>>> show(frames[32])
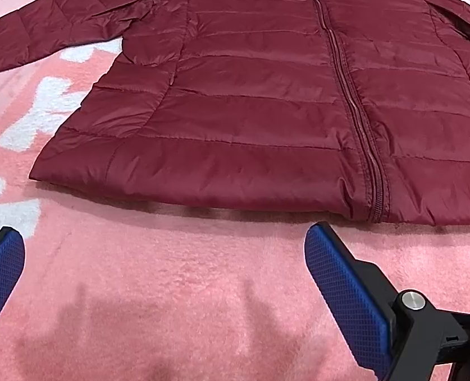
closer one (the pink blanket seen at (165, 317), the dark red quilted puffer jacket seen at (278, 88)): pink blanket
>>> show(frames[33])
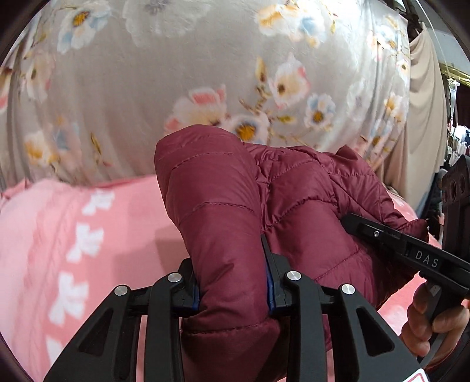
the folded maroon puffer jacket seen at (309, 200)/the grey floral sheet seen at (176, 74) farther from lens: grey floral sheet
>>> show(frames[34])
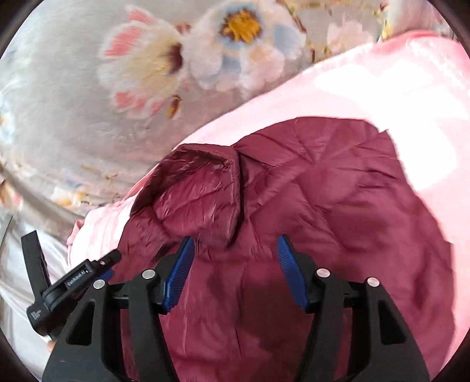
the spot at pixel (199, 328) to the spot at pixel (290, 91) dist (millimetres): 379
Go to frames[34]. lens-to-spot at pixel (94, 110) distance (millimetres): 237
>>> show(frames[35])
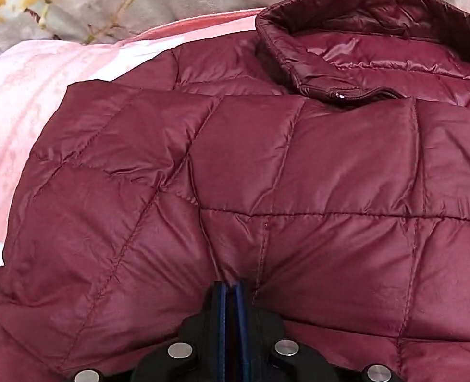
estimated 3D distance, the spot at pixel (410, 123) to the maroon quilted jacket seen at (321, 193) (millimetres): 67
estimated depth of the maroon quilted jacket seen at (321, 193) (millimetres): 127
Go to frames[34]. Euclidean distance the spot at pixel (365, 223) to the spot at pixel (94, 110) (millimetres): 422
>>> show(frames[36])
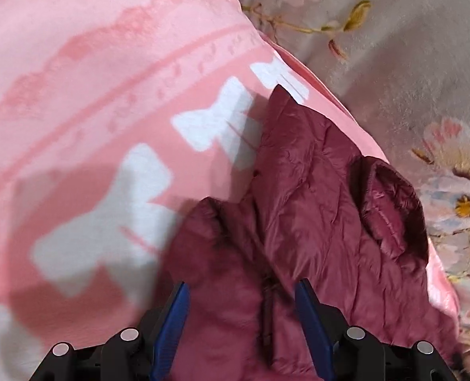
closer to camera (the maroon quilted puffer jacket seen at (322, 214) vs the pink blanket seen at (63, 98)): pink blanket
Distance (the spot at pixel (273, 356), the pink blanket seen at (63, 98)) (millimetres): 258
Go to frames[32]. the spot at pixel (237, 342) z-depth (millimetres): 207
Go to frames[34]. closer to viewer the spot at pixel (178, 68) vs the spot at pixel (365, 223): spot at pixel (365, 223)
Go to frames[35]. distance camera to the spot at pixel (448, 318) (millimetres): 79
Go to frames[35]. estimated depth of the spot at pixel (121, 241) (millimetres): 119
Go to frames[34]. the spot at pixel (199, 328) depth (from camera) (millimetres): 146
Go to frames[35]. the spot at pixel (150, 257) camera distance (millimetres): 116
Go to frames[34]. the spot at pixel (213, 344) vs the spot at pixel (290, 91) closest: spot at pixel (213, 344)
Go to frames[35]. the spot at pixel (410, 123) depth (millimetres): 135
